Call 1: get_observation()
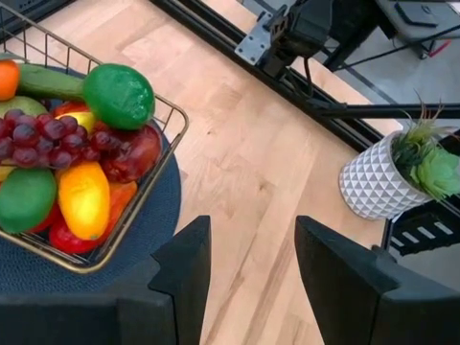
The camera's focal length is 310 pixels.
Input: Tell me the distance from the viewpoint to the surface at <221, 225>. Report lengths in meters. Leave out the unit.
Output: 0.48
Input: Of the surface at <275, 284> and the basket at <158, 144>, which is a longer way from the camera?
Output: surface at <275, 284>
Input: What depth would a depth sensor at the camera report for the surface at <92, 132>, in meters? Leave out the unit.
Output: 0.34
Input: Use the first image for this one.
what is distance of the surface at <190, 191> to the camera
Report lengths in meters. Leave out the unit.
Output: 0.48
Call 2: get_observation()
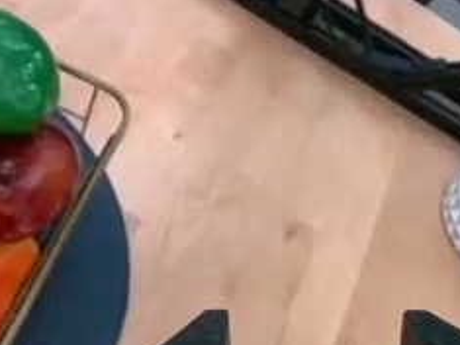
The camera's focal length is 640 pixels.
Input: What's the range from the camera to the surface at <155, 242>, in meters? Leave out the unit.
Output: 0.50
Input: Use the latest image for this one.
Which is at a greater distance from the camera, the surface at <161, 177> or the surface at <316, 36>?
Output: surface at <316, 36>
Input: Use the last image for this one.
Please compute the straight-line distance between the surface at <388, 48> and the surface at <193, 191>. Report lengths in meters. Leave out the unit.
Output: 0.30
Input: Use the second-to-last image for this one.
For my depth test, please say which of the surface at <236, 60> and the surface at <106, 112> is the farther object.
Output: surface at <236, 60>
